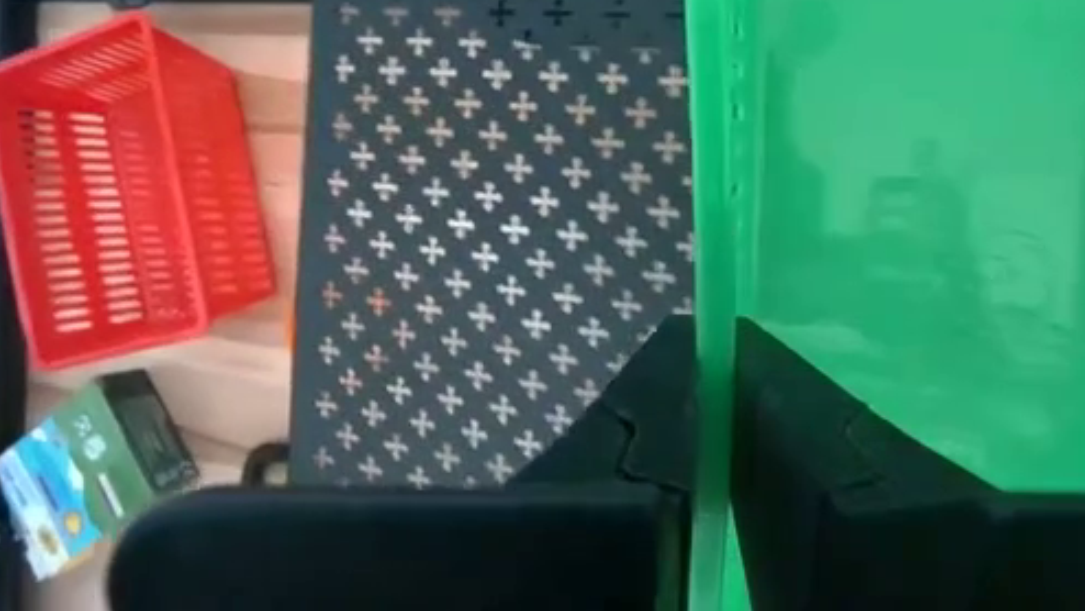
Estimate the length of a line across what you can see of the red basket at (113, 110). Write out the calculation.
Real size ≈ 12.0 cm
Opposite edges: (1, 208), (249, 159)
Apparent size = √((249 − 1)² + (208 − 159)²) = 253 px
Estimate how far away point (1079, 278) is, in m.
0.174
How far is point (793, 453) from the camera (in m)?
0.068
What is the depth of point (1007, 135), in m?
0.172
